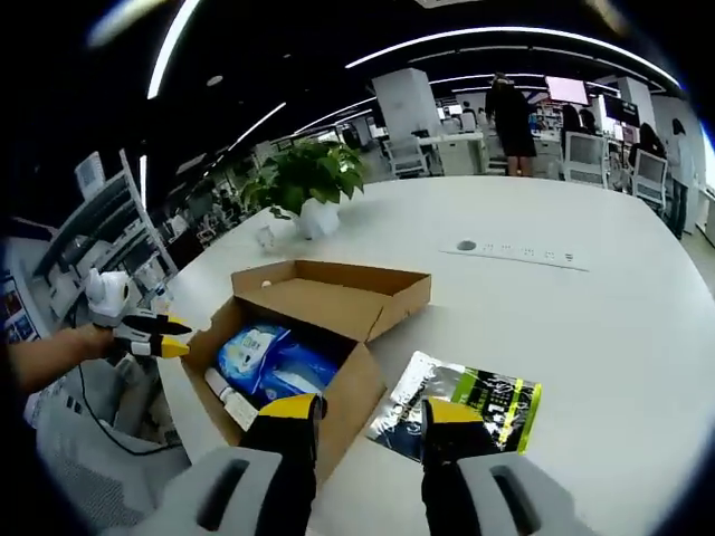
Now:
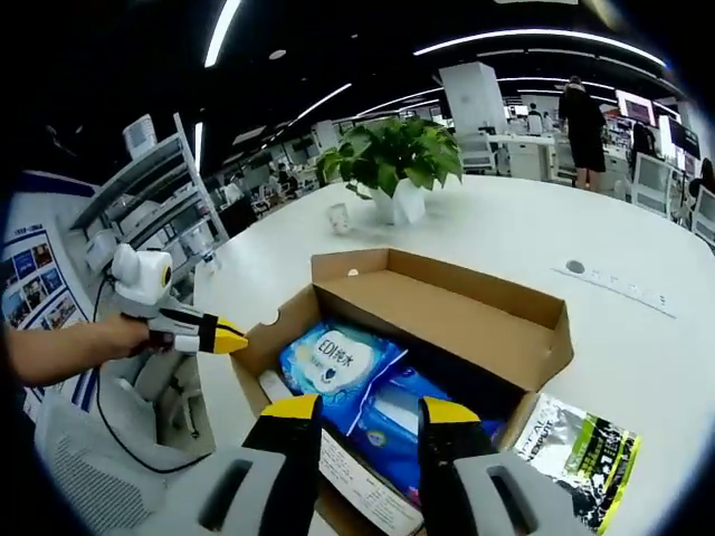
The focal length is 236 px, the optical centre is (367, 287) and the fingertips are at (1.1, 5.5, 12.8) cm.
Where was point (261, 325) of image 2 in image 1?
[200, 332]
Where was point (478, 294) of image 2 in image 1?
[363, 283]
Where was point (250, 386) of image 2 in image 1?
[197, 382]
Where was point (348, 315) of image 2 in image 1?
[259, 315]
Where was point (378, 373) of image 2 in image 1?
[270, 348]
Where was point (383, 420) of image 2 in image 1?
[274, 379]
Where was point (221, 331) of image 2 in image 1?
[168, 338]
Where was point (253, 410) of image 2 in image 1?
[201, 400]
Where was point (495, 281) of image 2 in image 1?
[373, 271]
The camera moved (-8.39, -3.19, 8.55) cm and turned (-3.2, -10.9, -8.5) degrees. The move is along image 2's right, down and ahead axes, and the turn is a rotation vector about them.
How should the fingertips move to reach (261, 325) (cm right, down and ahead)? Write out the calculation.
Match in image 1: (200, 332)
Lens distortion: too large to triangulate
Estimated depth: about 28.8 cm
Right of the camera: about -13.9 cm
Down from the camera: about 5.1 cm
Offset = (right, down, depth) - fingertips = (-13.9, 5.1, 28.8) - (1.1, 5.5, 12.8) = (-15.0, -0.4, 16.0) cm
Is that point where the fingertips would close? no
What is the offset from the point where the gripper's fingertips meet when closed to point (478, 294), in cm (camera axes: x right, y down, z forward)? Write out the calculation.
Match in image 1: (363, 283)
Lens distortion: too large to triangulate
Estimated depth: about 29.8 cm
Right of the camera: about 15.2 cm
Down from the camera: about 1.0 cm
Offset = (right, down, depth) - fingertips = (15.2, 1.0, 29.8) - (1.1, 5.5, 12.8) = (14.1, -4.5, 17.0) cm
Is that point where the fingertips would close? no
